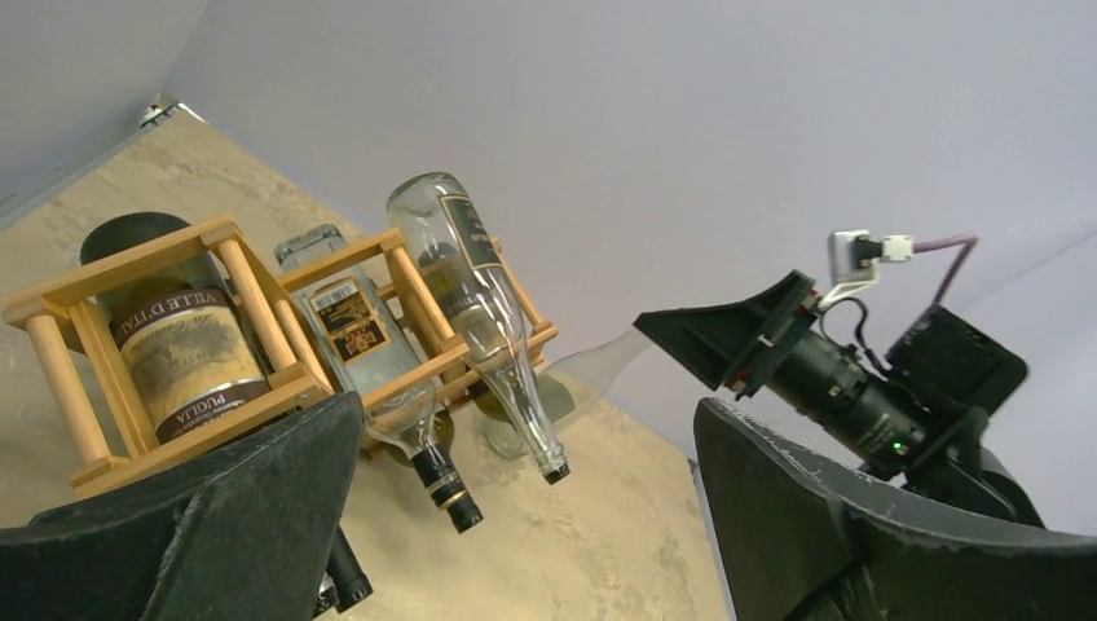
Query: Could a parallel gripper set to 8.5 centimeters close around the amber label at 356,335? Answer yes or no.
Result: yes
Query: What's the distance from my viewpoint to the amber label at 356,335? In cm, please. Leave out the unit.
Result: 48.5
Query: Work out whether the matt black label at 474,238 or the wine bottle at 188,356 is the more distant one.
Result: matt black label
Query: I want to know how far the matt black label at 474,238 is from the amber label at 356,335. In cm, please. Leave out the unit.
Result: 13.8
